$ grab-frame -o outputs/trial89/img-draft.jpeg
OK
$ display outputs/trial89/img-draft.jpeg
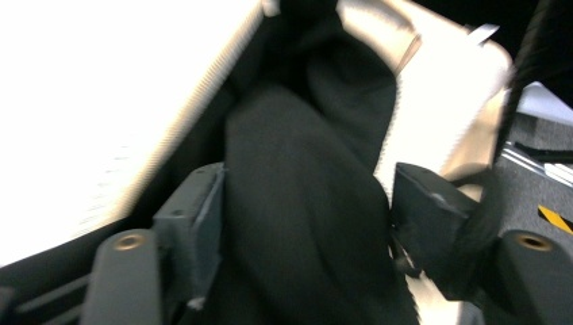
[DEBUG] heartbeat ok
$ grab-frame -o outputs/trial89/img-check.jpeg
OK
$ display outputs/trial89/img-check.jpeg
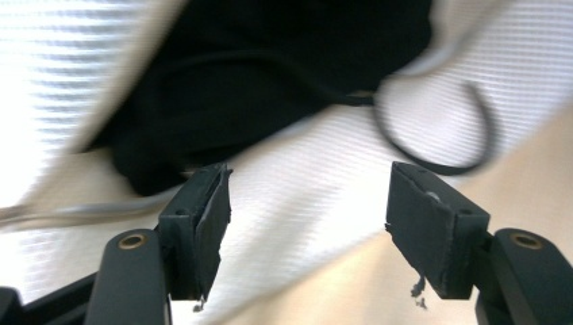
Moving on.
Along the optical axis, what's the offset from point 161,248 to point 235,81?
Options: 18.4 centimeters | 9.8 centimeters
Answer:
9.8 centimeters
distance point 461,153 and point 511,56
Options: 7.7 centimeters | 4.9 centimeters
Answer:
7.7 centimeters
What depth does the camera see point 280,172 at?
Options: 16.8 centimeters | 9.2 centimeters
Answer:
16.8 centimeters
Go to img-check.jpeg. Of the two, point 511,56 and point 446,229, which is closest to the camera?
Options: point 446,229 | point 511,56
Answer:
point 446,229
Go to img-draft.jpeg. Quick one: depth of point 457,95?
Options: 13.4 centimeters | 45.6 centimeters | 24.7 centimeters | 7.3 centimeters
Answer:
24.7 centimeters
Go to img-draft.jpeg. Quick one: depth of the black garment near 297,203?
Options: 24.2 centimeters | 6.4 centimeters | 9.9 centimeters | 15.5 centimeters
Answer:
9.9 centimeters
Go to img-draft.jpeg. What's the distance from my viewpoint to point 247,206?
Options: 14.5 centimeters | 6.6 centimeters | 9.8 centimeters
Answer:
9.8 centimeters
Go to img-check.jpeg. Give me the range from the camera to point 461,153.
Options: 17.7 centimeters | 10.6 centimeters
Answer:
17.7 centimeters
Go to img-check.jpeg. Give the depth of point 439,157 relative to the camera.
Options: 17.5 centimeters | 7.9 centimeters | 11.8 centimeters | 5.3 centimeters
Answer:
17.5 centimeters
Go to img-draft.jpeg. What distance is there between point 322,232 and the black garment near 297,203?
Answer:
1.2 centimeters
